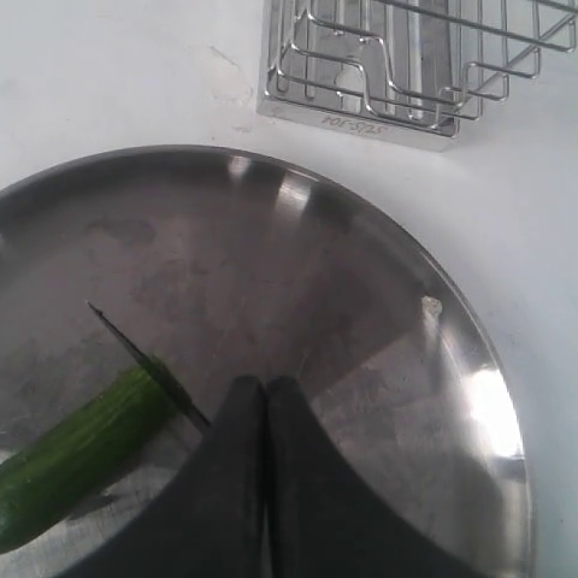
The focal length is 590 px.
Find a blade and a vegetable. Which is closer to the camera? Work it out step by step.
Blade: at (169, 384), depth ≈ 22.2 cm
Vegetable: at (30, 493), depth ≈ 18.0 cm
Compare the depths: 18.0 < 22.2
Closer to the camera: vegetable
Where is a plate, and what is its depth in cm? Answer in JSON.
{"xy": [233, 261], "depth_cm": 25.1}
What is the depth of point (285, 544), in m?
0.066
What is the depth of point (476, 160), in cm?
32.3
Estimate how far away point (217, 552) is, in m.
0.063
